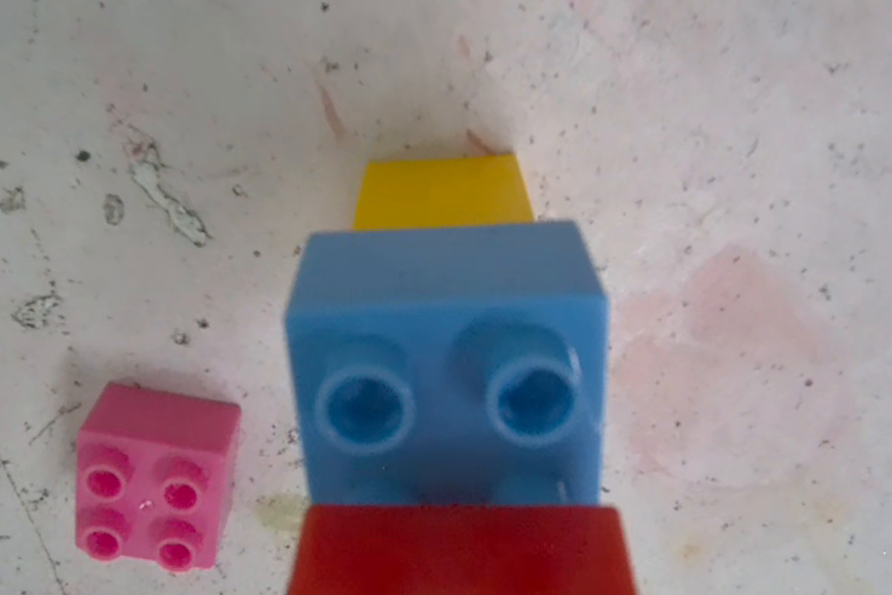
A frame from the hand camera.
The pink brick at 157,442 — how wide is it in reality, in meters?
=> 0.032
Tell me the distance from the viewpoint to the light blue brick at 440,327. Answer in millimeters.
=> 80
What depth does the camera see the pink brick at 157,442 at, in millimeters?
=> 176
